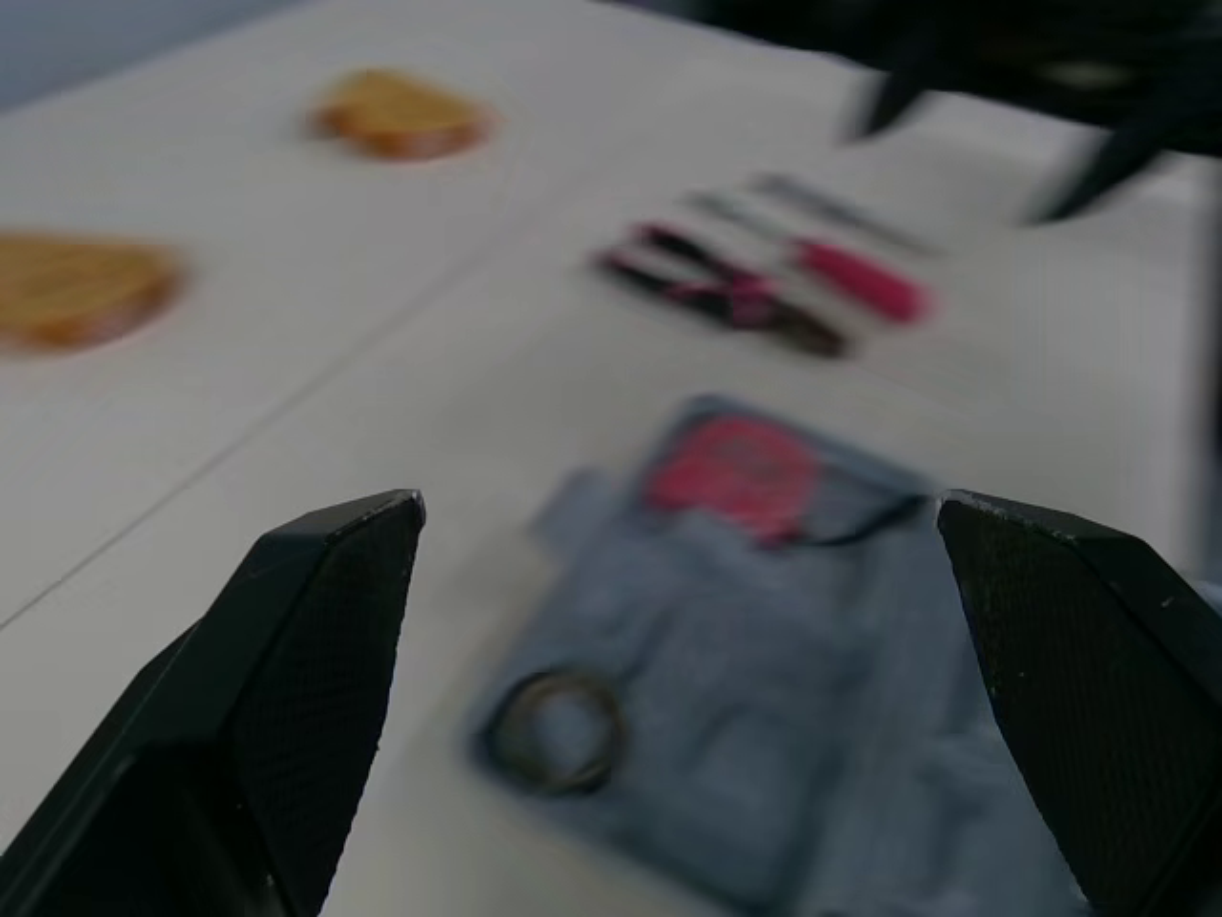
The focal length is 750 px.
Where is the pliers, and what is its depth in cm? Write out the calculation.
Location: (736, 297)
Edges: (622, 244), (846, 344)
Size in pixels = √((846 - 622)² + (344 - 244)²) = 245 px
Actual size ≈ 15.3 cm
Depth = focal length · actual size / size in pixels = 750 · 15.3 / 245 = 46.8 cm
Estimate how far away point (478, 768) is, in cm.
24.3
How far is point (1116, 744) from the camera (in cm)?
6.6
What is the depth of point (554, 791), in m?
0.24
